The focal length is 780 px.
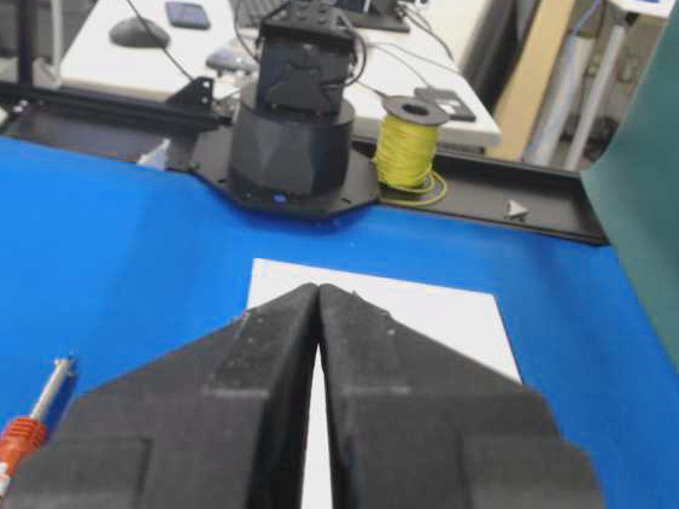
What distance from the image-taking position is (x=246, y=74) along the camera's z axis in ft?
3.776

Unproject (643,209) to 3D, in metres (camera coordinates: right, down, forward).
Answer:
(0.297, -0.044, 0.772)

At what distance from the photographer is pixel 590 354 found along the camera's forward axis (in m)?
0.667

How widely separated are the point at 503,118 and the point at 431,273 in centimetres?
180.3

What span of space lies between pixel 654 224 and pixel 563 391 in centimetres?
22.4

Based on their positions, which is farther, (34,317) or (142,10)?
(142,10)

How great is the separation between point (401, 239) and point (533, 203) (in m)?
0.223

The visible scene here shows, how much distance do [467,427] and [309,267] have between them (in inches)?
24.66

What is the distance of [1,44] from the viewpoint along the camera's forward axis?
10.109 ft

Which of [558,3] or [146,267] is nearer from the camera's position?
[146,267]

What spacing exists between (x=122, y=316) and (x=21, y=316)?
7.3cm

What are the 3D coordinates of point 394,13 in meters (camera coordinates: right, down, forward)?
(0.112, -0.488, 1.602)

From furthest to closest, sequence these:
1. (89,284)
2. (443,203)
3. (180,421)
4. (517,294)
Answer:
1. (443,203)
2. (517,294)
3. (89,284)
4. (180,421)

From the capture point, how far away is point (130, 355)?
557 mm

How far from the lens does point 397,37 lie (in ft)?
4.911

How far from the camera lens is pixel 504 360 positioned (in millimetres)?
637

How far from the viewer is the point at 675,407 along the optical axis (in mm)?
623

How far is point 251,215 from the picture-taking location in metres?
0.772

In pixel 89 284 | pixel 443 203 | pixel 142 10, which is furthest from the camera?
pixel 142 10

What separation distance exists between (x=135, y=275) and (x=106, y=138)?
295mm

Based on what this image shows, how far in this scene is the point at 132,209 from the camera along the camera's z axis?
74.0 cm

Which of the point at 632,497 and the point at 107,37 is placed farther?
the point at 107,37

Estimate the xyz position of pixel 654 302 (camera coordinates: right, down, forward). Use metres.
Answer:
(0.290, 0.044, 0.726)
